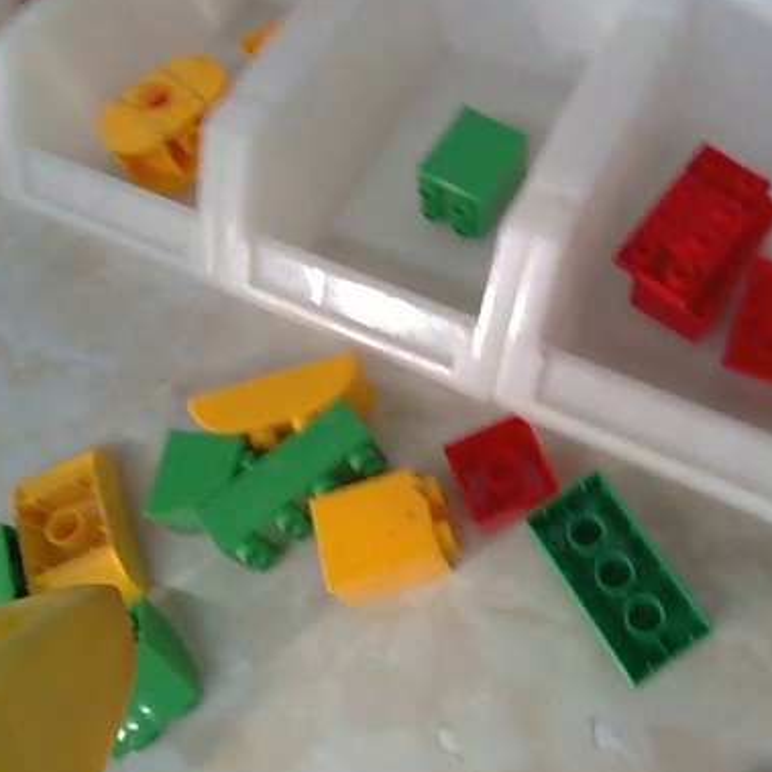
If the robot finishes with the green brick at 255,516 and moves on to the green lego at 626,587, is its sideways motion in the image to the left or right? Right.
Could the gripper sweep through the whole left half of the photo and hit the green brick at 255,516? Yes.
